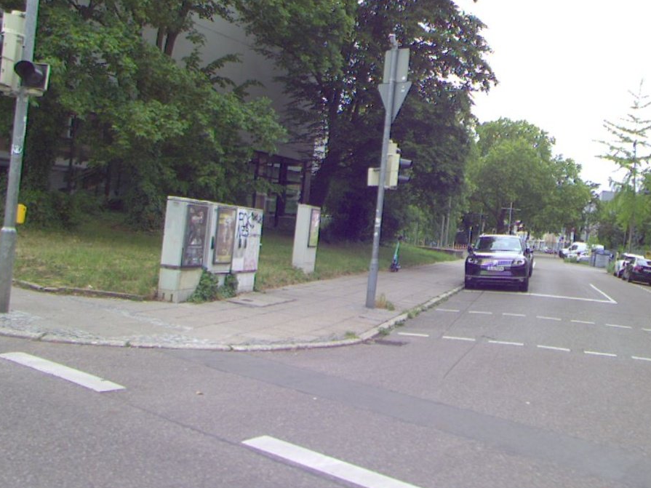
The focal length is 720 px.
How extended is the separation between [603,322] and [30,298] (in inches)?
421

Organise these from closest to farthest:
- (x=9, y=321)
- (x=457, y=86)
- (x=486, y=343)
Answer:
(x=9, y=321) < (x=486, y=343) < (x=457, y=86)

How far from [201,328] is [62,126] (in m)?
10.3

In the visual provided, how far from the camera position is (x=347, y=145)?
31312 mm

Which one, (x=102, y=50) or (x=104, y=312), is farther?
(x=102, y=50)

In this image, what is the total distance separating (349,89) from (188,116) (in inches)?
577

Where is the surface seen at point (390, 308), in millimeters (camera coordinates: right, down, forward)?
(1252, 1150, 13449)

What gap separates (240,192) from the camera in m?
28.9

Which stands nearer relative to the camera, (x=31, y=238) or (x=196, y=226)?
(x=196, y=226)

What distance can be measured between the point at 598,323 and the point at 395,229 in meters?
26.7

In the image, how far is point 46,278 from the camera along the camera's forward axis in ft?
35.9

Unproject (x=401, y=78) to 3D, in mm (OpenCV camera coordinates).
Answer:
(1416, -2943, 13185)

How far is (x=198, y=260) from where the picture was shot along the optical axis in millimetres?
11219

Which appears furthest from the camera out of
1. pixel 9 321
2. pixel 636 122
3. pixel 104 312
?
pixel 636 122

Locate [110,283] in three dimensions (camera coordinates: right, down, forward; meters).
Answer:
(-3.08, 0.55, 10.96)

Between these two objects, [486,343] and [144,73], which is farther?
[144,73]

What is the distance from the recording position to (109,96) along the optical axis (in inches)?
579

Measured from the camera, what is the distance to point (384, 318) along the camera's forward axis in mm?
12177

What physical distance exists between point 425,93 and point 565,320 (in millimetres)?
15834

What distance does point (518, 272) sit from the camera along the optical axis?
20868mm

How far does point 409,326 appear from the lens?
11942 mm

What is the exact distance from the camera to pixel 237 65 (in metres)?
32.4

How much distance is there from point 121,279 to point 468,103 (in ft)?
69.3
